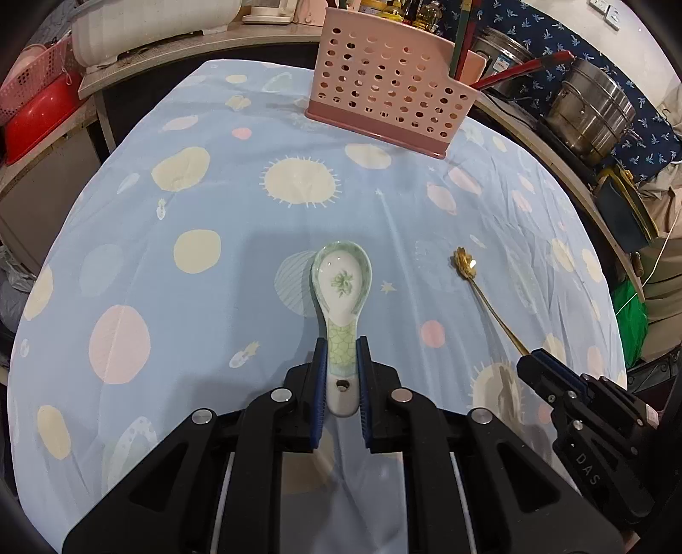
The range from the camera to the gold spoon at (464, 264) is 19.8cm.
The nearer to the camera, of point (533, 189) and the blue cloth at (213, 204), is the blue cloth at (213, 204).
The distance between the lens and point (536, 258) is 23.8cm.
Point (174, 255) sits 14.8cm from the camera.
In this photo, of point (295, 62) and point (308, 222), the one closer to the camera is point (308, 222).
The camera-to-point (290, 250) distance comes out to 17.3cm.
